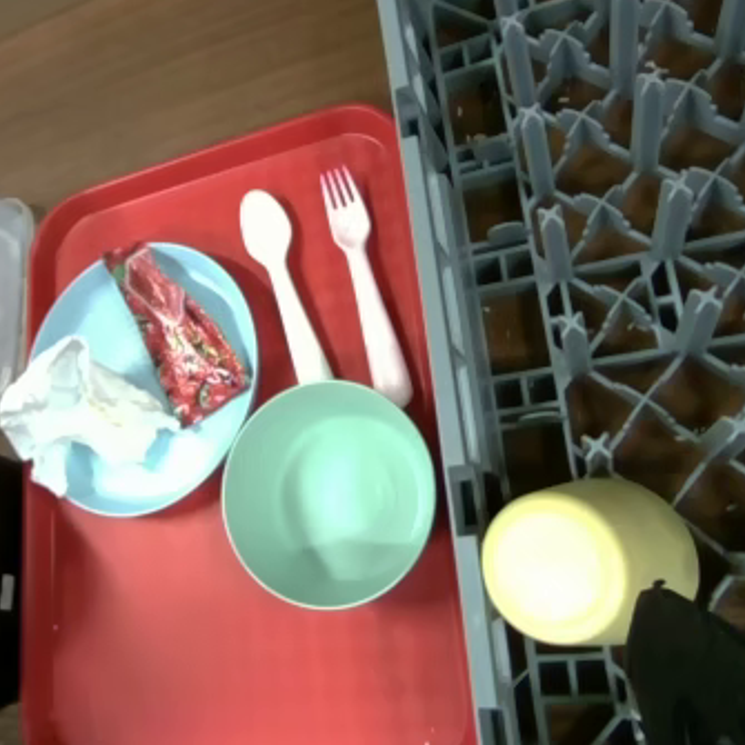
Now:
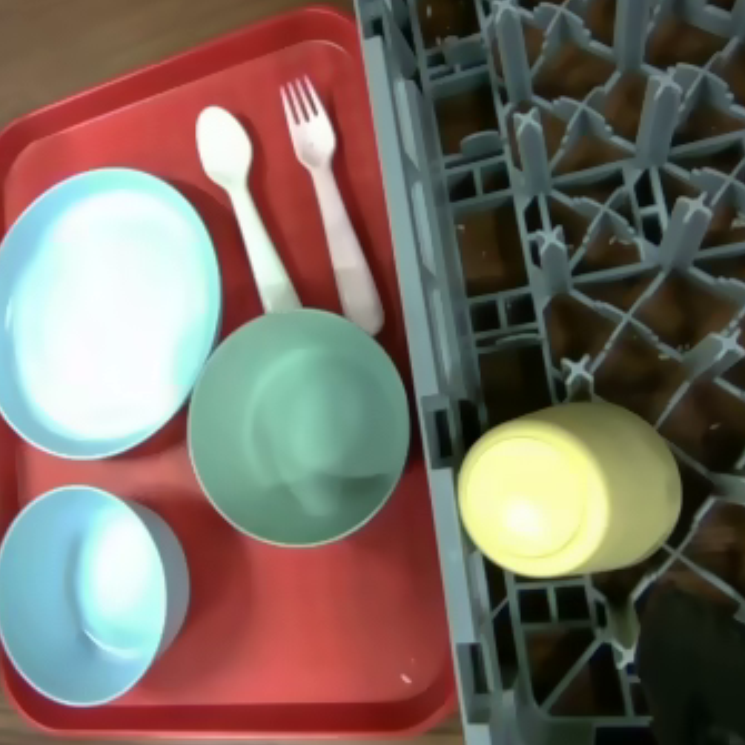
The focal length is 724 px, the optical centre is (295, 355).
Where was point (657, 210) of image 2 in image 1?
[672, 299]
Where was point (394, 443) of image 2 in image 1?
[419, 513]
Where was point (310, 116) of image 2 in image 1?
[347, 202]
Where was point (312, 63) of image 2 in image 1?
[350, 154]
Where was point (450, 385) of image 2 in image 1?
[475, 457]
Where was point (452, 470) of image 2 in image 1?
[476, 538]
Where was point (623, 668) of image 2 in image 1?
[641, 737]
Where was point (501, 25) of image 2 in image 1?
[527, 128]
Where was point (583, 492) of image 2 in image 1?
[603, 564]
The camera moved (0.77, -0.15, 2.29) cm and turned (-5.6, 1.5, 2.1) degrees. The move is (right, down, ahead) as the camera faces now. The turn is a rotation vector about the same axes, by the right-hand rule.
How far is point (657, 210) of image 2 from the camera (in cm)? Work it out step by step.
Same point in image 1: (672, 299)
Lens distortion: small
Corrected for the turn = (672, 299) rotated by (5.6, -1.5, -2.1) degrees = (649, 215)
Disparity in x = 649 − 657 = -8 px, too small to triangulate
Estimated depth ≈ 34.4 cm
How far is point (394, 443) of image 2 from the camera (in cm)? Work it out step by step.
Same point in image 1: (419, 513)
Lens distortion: small
Corrected for the turn = (419, 513) rotated by (5.6, -1.5, -2.1) degrees = (402, 436)
Disparity in x = 402 − 394 = 8 px, too small to triangulate
Estimated depth ≈ 38.1 cm
